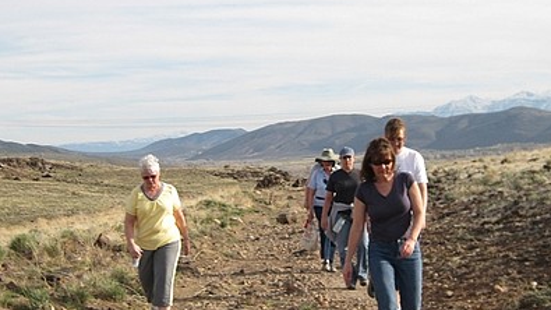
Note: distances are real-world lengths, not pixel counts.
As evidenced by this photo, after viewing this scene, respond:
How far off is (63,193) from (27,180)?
33.3ft

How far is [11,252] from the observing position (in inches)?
525

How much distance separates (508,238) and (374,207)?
7025 mm

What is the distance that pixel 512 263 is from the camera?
11.2 m

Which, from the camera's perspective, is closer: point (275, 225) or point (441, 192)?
point (275, 225)

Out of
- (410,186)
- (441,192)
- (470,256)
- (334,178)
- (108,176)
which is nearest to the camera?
(410,186)

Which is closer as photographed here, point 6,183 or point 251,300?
point 251,300

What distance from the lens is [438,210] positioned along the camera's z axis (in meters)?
21.0

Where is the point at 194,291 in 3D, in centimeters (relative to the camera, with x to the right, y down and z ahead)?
(-114, 192, 1193)

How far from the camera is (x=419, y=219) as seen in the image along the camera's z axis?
693 cm

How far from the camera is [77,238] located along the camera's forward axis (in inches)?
612

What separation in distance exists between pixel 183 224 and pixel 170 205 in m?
0.26

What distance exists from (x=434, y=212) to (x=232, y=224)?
16.4 feet

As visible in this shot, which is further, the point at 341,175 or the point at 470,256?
the point at 470,256

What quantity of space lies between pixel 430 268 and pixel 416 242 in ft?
17.9

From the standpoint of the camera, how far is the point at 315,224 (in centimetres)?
1375

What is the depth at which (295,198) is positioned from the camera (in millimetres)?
35300

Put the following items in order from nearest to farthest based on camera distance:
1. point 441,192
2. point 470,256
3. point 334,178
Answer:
point 334,178 → point 470,256 → point 441,192

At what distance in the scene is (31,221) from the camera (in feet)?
118

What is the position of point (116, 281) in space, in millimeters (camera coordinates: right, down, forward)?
(-2092, 1662, 11162)

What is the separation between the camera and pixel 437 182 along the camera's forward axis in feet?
102

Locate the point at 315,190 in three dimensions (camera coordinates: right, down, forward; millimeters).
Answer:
(611, 538, 12795)

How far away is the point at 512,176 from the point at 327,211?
1423 centimetres
